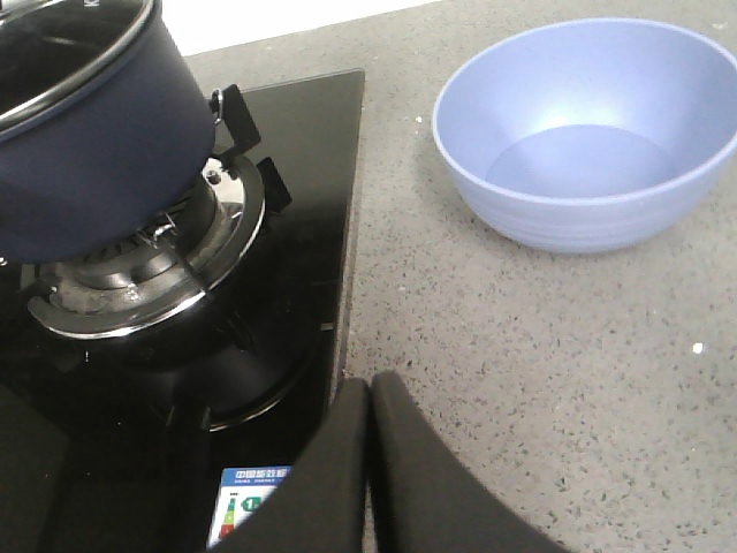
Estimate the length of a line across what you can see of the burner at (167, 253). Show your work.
Physical span ≈ 16.1 cm
Opposite edges: (49, 328), (263, 193)
Span in the image = √((263 - 49)² + (328 - 193)²) = 253 px
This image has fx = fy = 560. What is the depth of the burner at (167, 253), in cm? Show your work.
Depth = focal length × physical span / span in the image = 560 × 16.1 / 253 = 35.6 cm
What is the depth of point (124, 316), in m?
0.35
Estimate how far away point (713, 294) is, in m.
0.28
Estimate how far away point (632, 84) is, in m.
0.33
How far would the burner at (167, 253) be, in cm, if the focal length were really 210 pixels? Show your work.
Depth = focal length × physical span / span in the image = 210 × 16.1 / 253 = 13.4 cm
